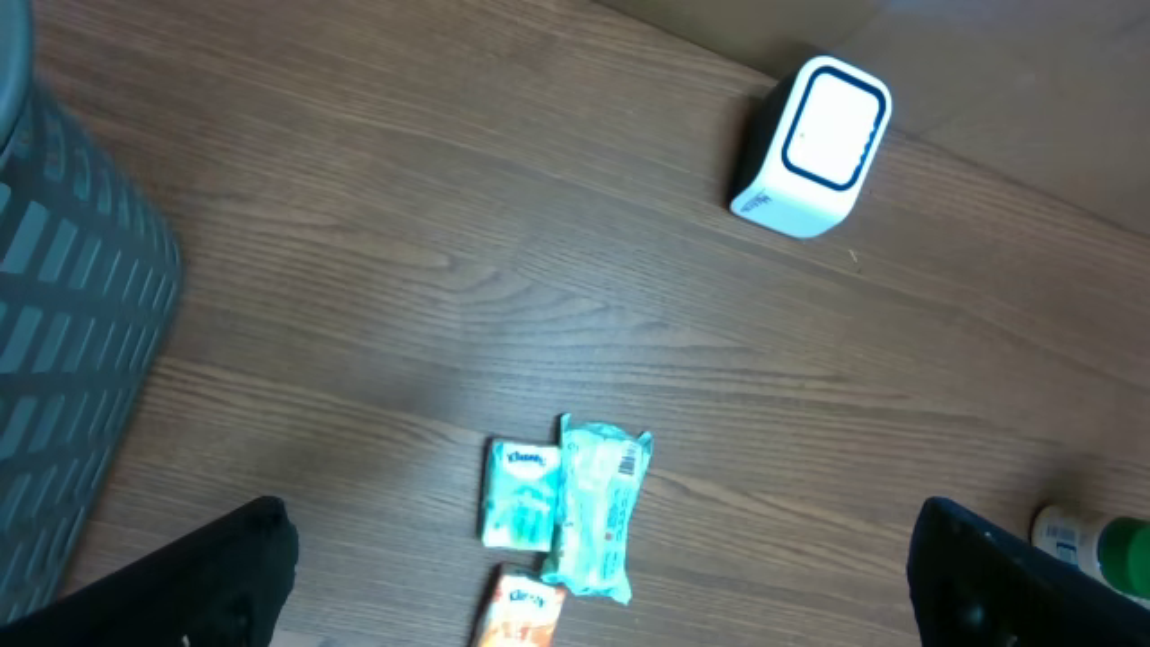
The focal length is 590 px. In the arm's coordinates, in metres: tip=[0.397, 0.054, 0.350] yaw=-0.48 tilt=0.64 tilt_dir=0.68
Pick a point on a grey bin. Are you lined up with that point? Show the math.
Grey bin: at (90, 254)
Going straight down, the gripper lands at: (440, 424)
Offset right in the image ~ -0.165 m
Offset up in the image ~ 0.083 m
Image right, in the arm's axes = (cos(yaw), sin(yaw)) = (cos(-0.48), sin(-0.48)) = (0.887, -0.462)
Image up, in the arm's axes = (-sin(yaw), cos(yaw)) = (0.462, 0.887)
Move = offset right * image right + offset up * image up = -0.165 * (0.887, -0.462) + 0.083 * (0.462, 0.887) = (-0.108, 0.150) m
New position = tip + move = (0.397, 0.054) + (-0.108, 0.150) = (0.289, 0.204) m
Length of the move = sqrt((-0.108)**2 + 0.150**2) = 0.185 m
Lined up (within 0.02 m)? 0.185 >= 0.02, so no
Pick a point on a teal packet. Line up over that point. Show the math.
Teal packet: at (604, 455)
Going straight down, the gripper lands at: (440, 424)
Offset right in the image ~ 0.120 m
Offset up in the image ~ -0.023 m
Image right, in the arm's axes = (cos(yaw), sin(yaw)) = (cos(-0.48), sin(-0.48)) = (0.887, -0.462)
Image up, in the arm's axes = (-sin(yaw), cos(yaw)) = (0.462, 0.887)
Move = offset right * image right + offset up * image up = 0.120 * (0.887, -0.462) + (-0.023) * (0.462, 0.887) = (0.096, -0.076) m
New position = tip + move = (0.397, 0.054) + (0.096, -0.076) = (0.493, -0.022) m
Length of the move = sqrt(0.096**2 + (-0.076)**2) = 0.122 m
Already lined up (within 0.02 m)? 0.122 >= 0.02, so no
